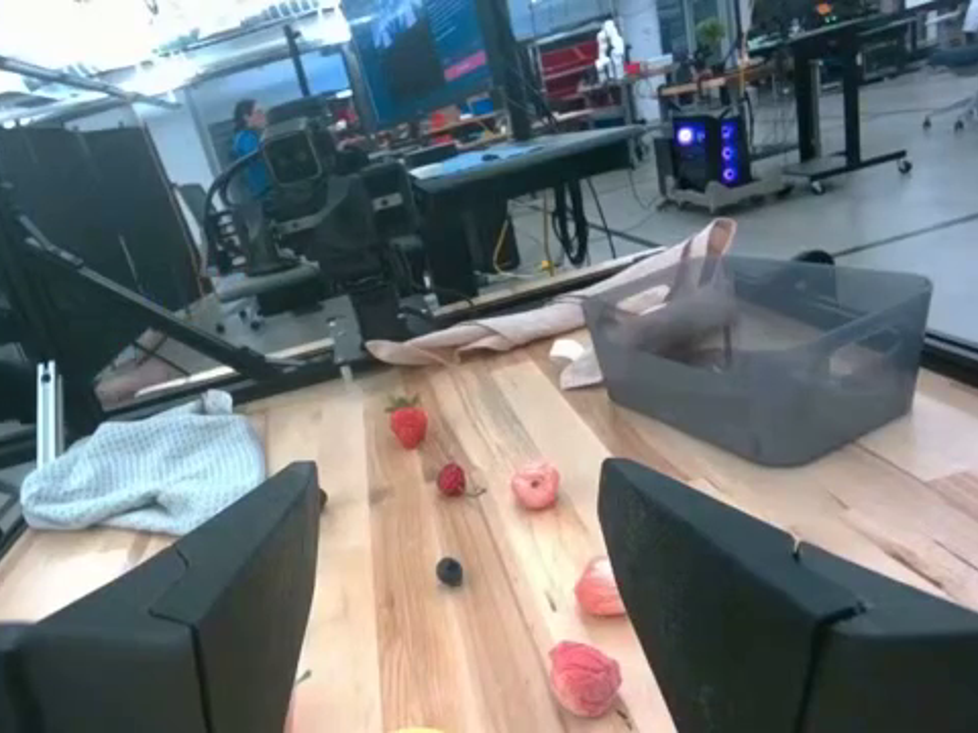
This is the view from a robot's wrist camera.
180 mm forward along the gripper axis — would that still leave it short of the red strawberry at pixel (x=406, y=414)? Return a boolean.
true

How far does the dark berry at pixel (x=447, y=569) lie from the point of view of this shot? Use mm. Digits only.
377

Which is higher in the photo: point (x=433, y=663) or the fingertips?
the fingertips

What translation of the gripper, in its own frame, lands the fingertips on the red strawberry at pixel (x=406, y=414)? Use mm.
left: 5, then down: 172, then forward: 411

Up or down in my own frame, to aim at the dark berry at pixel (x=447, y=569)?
down

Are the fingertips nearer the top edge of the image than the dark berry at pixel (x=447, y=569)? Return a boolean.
true

